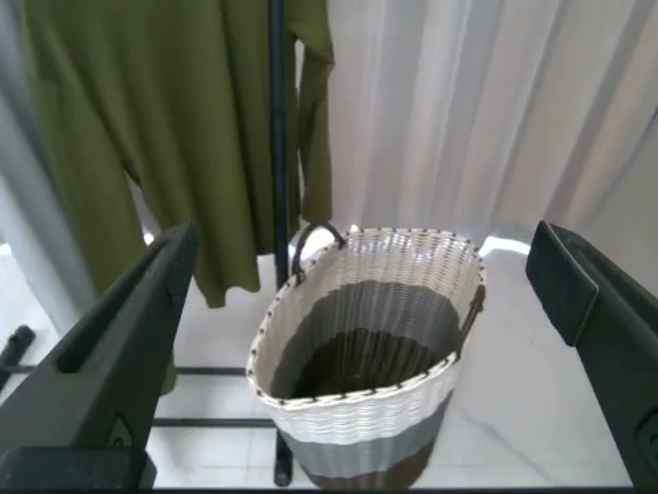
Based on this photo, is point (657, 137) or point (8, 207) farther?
point (657, 137)

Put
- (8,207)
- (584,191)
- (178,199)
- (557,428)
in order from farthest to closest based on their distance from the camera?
(584,191) > (557,428) > (178,199) > (8,207)

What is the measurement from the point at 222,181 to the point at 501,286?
1.10m

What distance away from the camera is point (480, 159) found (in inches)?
53.58

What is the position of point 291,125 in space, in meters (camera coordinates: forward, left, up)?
(0.674, 0.057, 0.185)

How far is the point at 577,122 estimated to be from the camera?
130.4 centimetres

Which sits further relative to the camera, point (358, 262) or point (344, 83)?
point (344, 83)

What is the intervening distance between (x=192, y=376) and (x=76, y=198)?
70.9 cm

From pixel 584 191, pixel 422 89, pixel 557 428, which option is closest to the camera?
pixel 557 428

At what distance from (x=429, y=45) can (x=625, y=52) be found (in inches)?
21.76

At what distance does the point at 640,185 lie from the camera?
1189 mm

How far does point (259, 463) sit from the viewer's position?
0.98m

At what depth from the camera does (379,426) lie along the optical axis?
0.67 m

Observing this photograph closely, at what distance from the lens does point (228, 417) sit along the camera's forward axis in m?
1.05

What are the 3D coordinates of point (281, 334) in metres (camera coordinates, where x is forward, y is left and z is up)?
(0.795, 0.084, -0.156)

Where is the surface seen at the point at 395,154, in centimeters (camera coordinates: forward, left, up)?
(135.4, -20.5, 28.4)

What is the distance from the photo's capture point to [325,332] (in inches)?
40.11

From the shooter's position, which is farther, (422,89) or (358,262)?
(422,89)

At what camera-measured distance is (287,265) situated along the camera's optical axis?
80.5cm

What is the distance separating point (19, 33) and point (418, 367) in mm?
977

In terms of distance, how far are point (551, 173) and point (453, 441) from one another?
89.9 centimetres

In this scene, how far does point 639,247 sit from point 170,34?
1.24 meters

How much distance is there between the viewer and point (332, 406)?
608 millimetres
